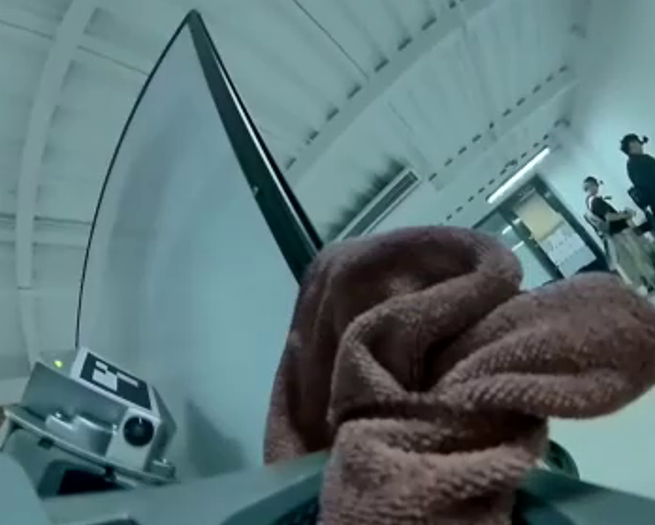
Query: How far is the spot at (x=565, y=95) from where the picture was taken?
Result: Roughly 269 centimeters.
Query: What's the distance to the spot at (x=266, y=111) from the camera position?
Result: That's 184 centimeters.
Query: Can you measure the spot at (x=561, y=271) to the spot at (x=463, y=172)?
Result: Roughly 254 centimeters in a straight line.
